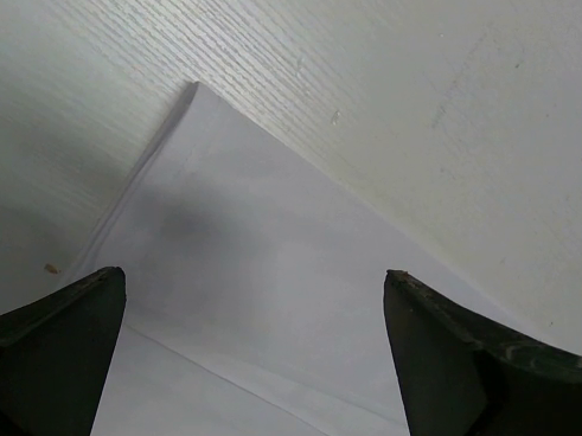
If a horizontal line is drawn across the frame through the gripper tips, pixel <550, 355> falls below it.
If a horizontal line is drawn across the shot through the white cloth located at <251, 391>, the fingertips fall above it.
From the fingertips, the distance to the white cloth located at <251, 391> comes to 14.5 centimeters.
